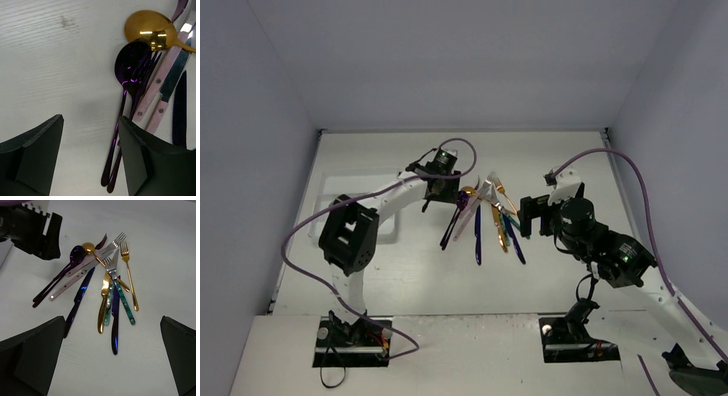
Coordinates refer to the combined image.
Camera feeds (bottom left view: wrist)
**Question:** gripper to the dark blue knife at (79, 298): go left or go right?
**Answer:** Left, as far as I can tell.

**Question:** The gold fork at (130, 281) — how far ahead of the fingertips along the approach axis? [metres]
**Answer:** Roughly 0.250 m.

**Question:** How far the fingers are from the gold knife at (104, 302)? [metres]
**Answer:** Something like 0.286 m.

